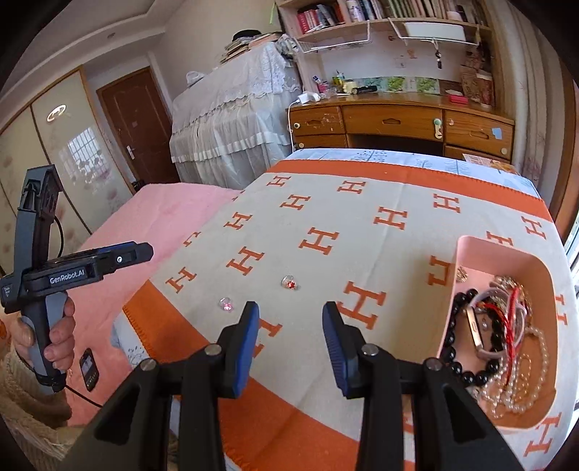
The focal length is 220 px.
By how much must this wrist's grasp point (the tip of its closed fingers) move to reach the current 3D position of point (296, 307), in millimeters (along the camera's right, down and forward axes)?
(5, 26, 103)

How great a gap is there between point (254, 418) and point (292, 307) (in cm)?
12.3

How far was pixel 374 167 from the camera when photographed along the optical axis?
1.361ft

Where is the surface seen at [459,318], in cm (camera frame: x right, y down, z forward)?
(15.9, 6.4, 15.7)

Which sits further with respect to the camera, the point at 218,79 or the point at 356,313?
the point at 218,79

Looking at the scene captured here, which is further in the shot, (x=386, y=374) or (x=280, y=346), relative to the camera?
(x=280, y=346)

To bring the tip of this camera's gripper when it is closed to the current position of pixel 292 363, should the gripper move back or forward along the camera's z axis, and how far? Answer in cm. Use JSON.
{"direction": "forward", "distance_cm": 5.8}

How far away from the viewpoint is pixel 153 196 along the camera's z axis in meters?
1.233

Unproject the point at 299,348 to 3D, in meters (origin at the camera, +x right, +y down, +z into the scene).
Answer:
(0.009, 0.094, 0.197)

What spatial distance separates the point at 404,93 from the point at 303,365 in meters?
1.425

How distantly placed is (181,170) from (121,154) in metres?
1.206

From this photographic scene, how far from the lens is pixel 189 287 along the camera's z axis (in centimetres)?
30.3

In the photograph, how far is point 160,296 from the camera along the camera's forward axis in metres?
0.306

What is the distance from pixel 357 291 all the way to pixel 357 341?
0.481 ft

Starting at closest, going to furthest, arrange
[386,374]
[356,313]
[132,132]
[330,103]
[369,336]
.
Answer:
[386,374]
[369,336]
[356,313]
[330,103]
[132,132]

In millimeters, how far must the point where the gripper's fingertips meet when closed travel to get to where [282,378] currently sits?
94

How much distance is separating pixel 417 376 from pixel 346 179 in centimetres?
39.7

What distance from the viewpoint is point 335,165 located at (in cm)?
46.7

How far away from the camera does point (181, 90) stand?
2.043 meters

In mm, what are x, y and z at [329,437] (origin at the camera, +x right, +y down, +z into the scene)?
(32, 148, 127)

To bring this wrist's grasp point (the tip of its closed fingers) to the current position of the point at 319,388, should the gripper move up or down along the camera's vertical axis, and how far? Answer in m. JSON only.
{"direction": "down", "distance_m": 0.082}

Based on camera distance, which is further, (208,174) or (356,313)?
(208,174)

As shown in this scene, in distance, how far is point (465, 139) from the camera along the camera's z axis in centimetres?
61.9

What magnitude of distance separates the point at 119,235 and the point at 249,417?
1250 mm

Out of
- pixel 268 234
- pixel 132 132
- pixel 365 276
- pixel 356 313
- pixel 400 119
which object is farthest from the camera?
pixel 132 132

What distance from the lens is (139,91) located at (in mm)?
1960

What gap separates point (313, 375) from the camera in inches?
6.81
